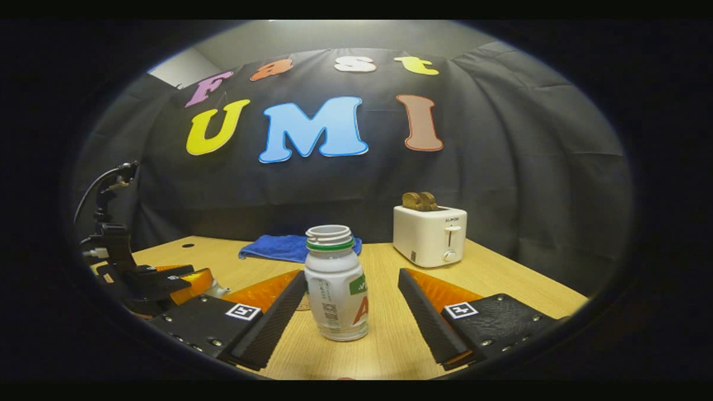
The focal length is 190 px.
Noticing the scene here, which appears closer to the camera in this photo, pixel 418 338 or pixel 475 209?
pixel 418 338

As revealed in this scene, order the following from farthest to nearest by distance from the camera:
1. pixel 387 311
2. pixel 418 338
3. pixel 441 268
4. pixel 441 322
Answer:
pixel 441 268
pixel 387 311
pixel 418 338
pixel 441 322

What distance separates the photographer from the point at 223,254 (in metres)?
0.427

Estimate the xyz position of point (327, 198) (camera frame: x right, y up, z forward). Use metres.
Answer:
(-0.088, 0.008, 0.583)

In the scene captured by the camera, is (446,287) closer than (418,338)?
Yes

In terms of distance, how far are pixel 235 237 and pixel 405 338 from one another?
25.67 inches

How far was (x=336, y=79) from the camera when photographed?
0.575m

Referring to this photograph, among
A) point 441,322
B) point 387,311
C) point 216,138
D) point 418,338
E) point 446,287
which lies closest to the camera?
point 441,322

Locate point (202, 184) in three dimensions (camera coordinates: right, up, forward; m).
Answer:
(-0.591, 0.090, 0.577)

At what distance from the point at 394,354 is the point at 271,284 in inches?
5.94

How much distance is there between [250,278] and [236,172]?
1.457 ft

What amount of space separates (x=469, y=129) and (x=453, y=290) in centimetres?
70.0

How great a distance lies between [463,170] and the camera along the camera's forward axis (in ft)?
1.913

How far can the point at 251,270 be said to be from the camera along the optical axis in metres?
0.348

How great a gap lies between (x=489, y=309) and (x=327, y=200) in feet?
1.790

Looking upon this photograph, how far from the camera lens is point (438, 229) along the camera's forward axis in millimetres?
346

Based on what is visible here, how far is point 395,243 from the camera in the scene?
19.45 inches

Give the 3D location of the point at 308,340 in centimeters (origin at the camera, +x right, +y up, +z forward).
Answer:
(-5.1, -17.3, 15.5)

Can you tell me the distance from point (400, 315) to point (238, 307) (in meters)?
0.216

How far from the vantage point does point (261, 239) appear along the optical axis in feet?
1.669

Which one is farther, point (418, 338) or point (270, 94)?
point (270, 94)

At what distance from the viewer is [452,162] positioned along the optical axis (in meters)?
0.582

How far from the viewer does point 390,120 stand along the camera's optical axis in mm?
579
